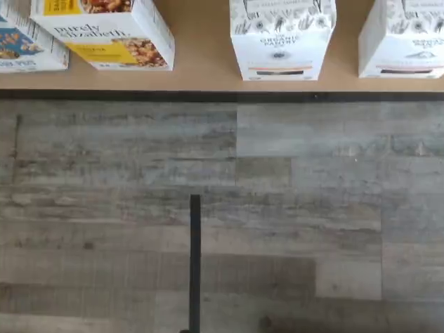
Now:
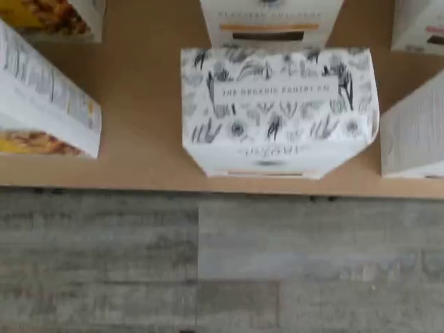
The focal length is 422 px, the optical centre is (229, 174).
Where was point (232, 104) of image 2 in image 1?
[257, 12]
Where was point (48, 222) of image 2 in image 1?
[137, 121]
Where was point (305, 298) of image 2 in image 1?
[309, 168]
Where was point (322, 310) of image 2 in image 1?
[320, 175]
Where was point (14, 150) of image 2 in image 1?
[125, 61]
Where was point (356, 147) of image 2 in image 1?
[325, 36]
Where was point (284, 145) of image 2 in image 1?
[285, 35]
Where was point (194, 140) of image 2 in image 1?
[236, 33]
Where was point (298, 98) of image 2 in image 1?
[292, 7]
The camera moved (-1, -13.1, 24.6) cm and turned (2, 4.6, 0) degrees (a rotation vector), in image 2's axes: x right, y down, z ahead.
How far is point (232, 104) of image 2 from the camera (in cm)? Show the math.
Match in image 1: (257, 12)
Lens distortion: small
With the camera's turn undone = (257, 12) rotated by (-2, -4.6, 0) degrees = (223, 29)
Disparity in y = 29 - 104 = -75 px
Pixels from centre = 29 - 174 = -145 px
Depth = (focal length · move down - pixels from centre · move ahead) / disparity = (422 · (-13.1) - (-145) · 24.6) / (-75) = (-5528.2 - (-3567)) / (-75) = -1961.2 / (-75) = 26.1 cm
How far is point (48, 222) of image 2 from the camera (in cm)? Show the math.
Match in image 1: (137, 121)
Lens distortion: small
With the camera's turn undone = (137, 121) rotated by (-2, -4.6, 0) degrees = (101, 135)
Disparity in y = 135 - 222 = -87 px
Pixels from centre = 135 - 174 = -39 px
Depth = (focal length · move down - pixels from centre · move ahead) / disparity = (422 · (-13.1) - (-39) · 24.6) / (-87) = (-5528.2 - (-959.4)) / (-87) = -4568.8 / (-87) = 52.5 cm
